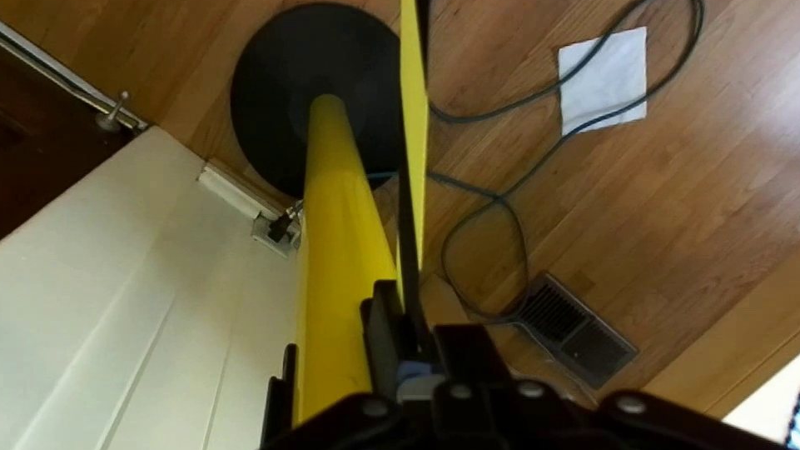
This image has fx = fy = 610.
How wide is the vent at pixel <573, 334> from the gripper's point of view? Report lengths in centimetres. Approximately 13.2cm.
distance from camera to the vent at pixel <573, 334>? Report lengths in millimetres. The vent at pixel <573, 334> sits about 1386mm away.
